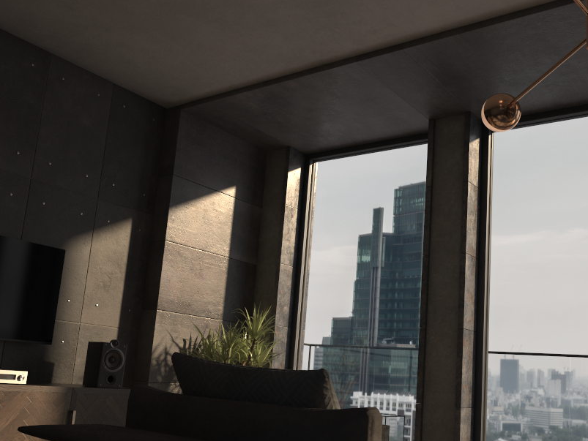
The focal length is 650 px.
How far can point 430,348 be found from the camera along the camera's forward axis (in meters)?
5.12

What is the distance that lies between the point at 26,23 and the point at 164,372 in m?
2.90

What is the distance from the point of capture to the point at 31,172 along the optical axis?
4904mm

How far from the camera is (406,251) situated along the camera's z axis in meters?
5.78

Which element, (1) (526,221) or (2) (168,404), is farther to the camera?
(1) (526,221)

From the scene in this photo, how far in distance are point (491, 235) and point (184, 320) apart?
274 cm

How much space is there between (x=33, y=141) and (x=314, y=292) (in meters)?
2.86

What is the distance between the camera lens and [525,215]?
5.19 metres

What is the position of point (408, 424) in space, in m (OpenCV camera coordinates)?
(0.97, 1.73, 5.37)

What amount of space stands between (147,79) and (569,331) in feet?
12.8

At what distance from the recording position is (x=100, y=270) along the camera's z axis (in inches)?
208

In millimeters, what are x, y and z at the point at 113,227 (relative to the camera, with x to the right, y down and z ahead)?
(-1504, 64, 5428)

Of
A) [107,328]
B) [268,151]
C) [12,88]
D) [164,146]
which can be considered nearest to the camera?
[12,88]

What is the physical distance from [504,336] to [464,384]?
1.69ft

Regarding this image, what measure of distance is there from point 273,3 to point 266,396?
3235 millimetres

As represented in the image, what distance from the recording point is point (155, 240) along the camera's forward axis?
5.68m

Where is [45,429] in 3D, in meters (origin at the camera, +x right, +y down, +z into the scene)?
(-0.60, 0.51, 1.55)

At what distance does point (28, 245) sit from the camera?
186 inches

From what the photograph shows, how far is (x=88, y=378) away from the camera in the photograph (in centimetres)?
475

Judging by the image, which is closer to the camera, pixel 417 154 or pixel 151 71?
pixel 151 71

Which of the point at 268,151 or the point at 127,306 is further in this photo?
the point at 268,151

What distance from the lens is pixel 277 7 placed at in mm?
4238

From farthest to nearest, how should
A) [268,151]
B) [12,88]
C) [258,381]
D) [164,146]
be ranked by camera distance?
[268,151], [164,146], [12,88], [258,381]
